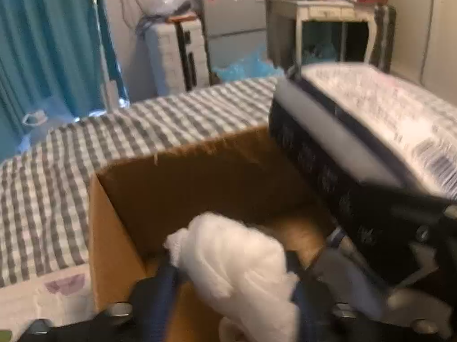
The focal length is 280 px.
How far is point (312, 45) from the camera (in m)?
1.908
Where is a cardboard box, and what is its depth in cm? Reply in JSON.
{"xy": [238, 176], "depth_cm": 19.4}
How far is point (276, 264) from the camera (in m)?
0.091
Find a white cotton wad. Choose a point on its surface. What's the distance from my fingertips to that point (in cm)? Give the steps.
Where the fingertips would meet: pixel (225, 259), depth ≈ 13.1 cm
White cotton wad: pixel (235, 265), depth ≈ 8.9 cm
Ahead = object depth − fingertip depth = 8.9 − 13.1 = -4.2 cm
Right of the fingertips ≈ 0.3 cm
Down from the fingertips ≈ -0.9 cm
Total distance = √(ahead² + right² + down²) = √((-4.2)² + 0.3² + (-0.9)²) = 4.3 cm
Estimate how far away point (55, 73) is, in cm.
154.0
